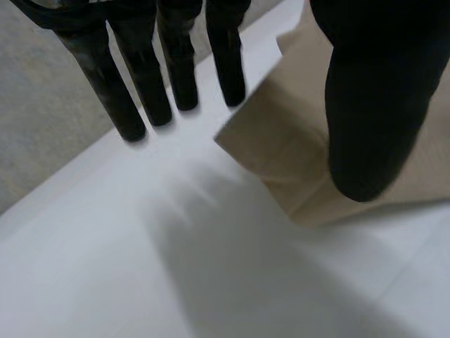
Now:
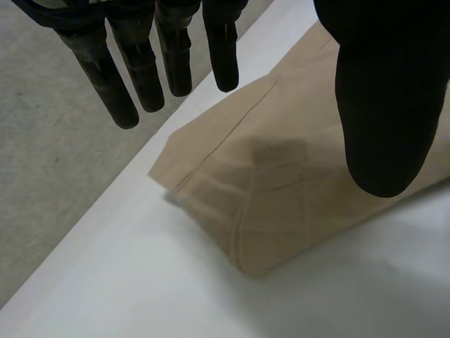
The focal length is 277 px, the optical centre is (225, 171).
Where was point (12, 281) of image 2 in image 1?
[46, 167]
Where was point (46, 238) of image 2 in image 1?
[81, 136]
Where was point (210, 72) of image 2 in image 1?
[262, 16]
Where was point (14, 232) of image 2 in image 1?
[55, 122]
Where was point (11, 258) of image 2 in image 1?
[49, 146]
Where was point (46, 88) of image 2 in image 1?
out of view
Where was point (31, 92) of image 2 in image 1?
out of view
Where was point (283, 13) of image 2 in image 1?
out of view
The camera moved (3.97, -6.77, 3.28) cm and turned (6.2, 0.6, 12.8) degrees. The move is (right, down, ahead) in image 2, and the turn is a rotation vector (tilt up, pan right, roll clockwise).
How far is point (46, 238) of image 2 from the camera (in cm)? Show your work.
Same point in image 1: (81, 136)
Lens distortion: small
Without the rotation = (81, 136) rotated by (-6.2, -0.6, -12.8) degrees = (77, 199)
Parallax in y = 199 - 238 = -39 px
Pixels from centre = 199 - 171 = 28 px
Depth = (focal length * move down - pixels from centre * move ahead) / parallax = (277 * (-6.77) - 28 * 3.28) / (-39) = (-1875.29 - 91.84) / (-39) = -1967.13 / (-39) = 50.4 cm
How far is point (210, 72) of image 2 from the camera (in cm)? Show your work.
Same point in image 1: (262, 16)
Lens distortion: small
Without the rotation = (262, 16) rotated by (-6.2, -0.6, -12.8) degrees = (227, 49)
Parallax in y = 49 - 72 = -23 px
Pixels from centre = 49 - 171 = -122 px
Depth = (focal length * move down - pixels from centre * move ahead) / parallax = (277 * (-6.77) - (-122) * 3.28) / (-23) = (-1875.29 - (-400.16)) / (-23) = -1475.13 / (-23) = 64.1 cm
